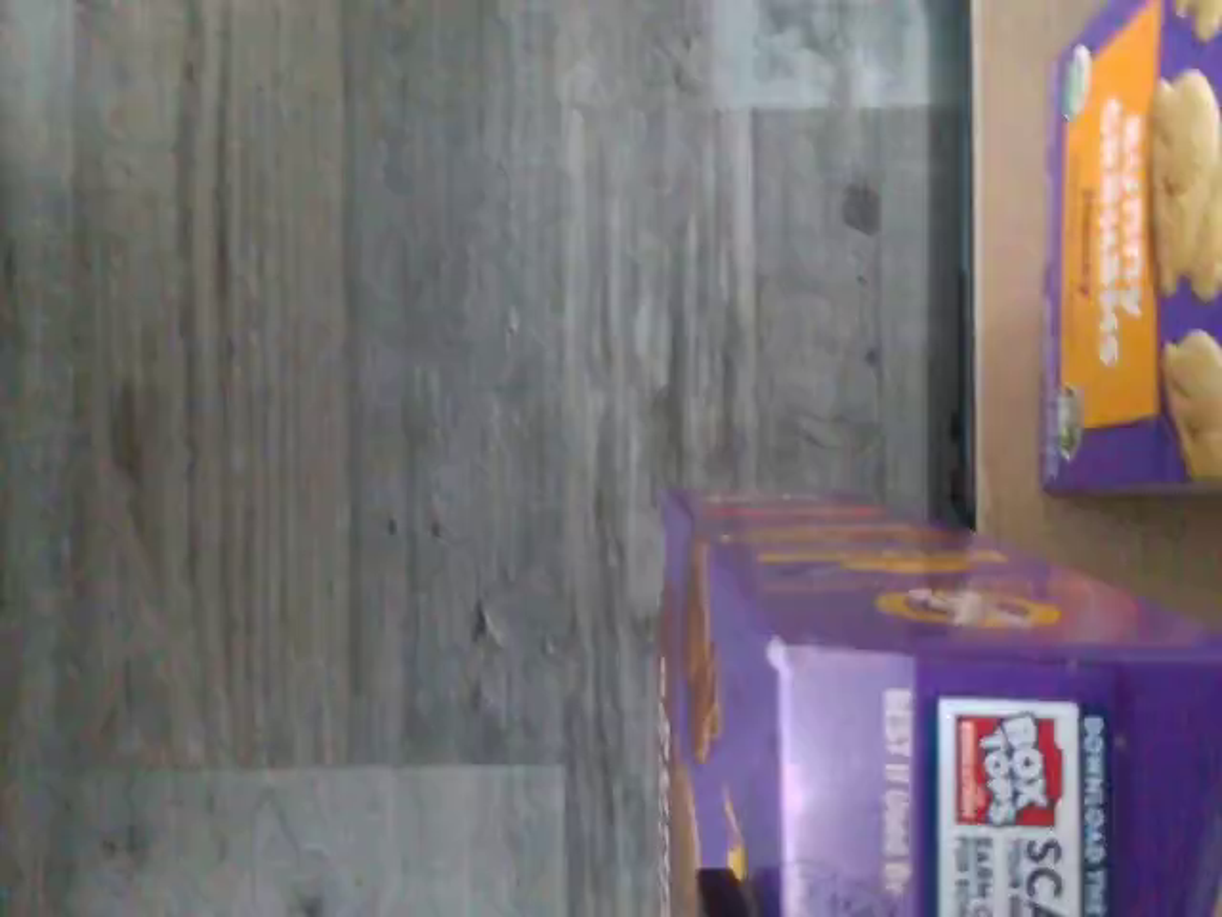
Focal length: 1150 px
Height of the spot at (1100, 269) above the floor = 12.0 centimetres.
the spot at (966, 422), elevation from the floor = 6.1 centimetres.
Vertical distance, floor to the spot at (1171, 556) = 7.0 centimetres.
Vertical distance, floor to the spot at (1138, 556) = 7.0 centimetres.
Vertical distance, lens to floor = 44.0 centimetres.
